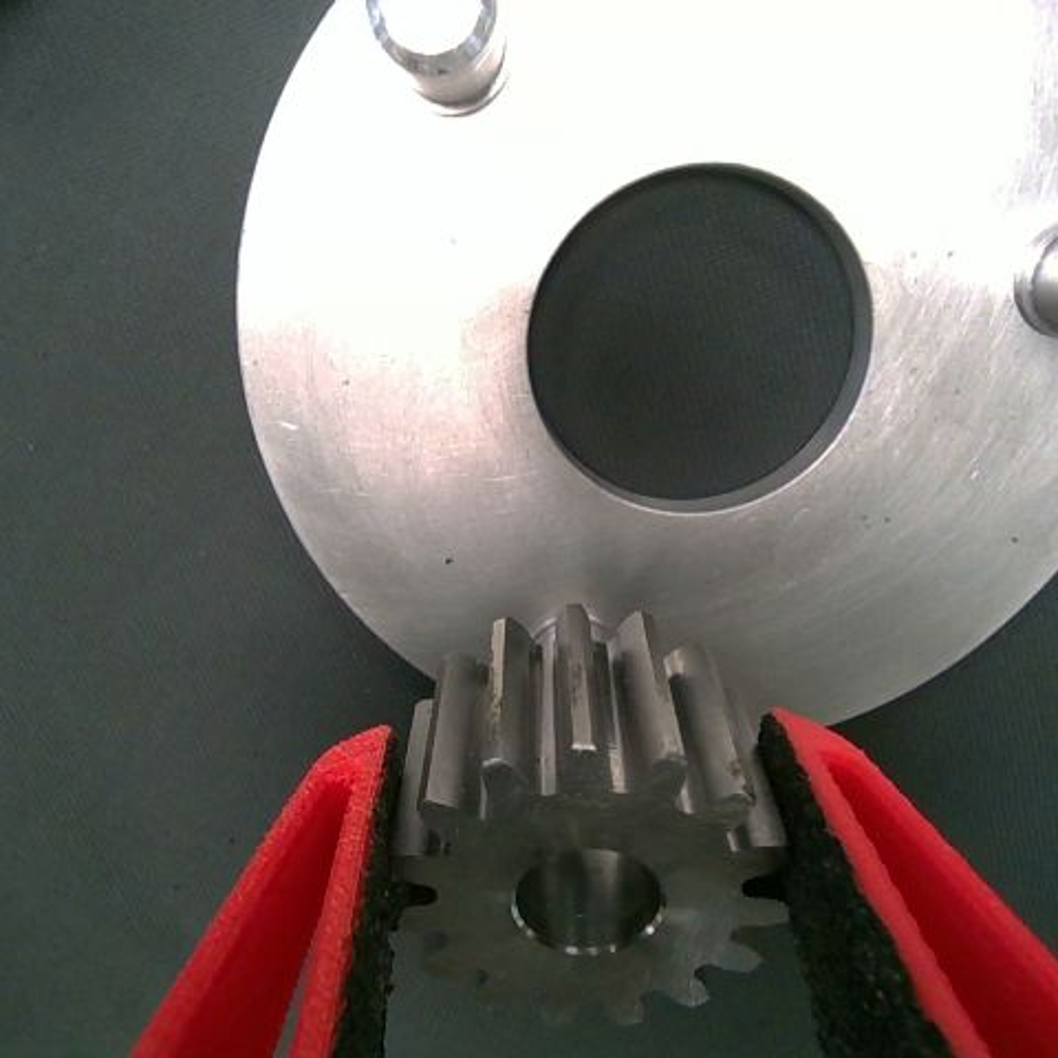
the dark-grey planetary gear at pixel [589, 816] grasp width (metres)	0.039
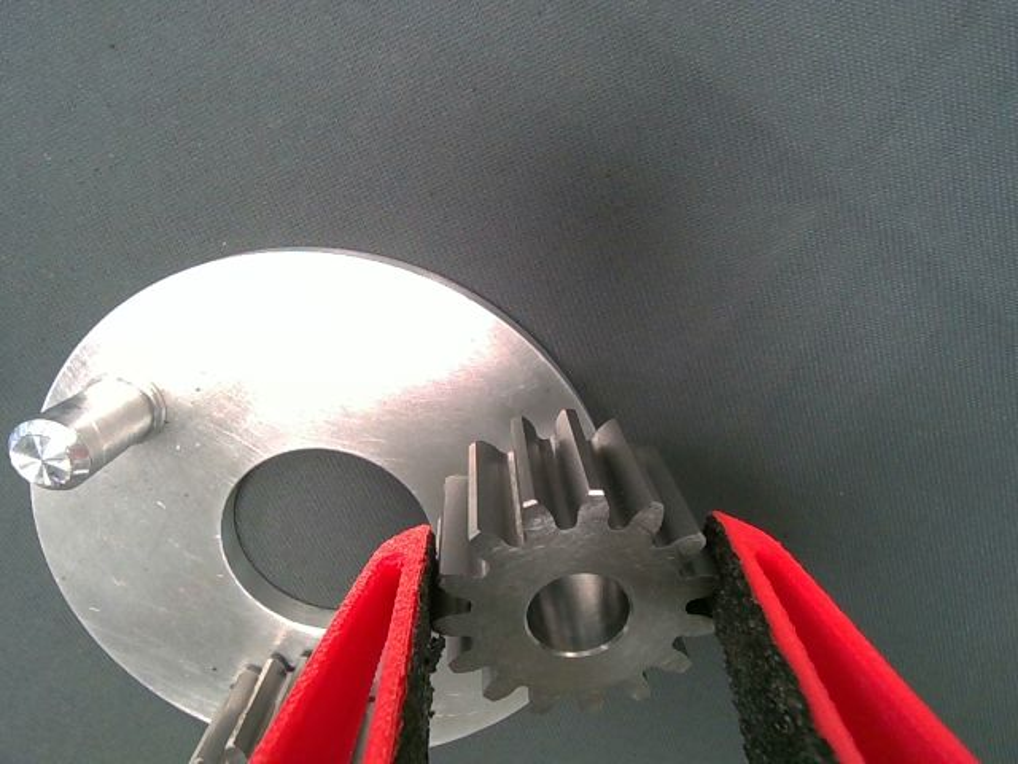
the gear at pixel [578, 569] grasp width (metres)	0.039
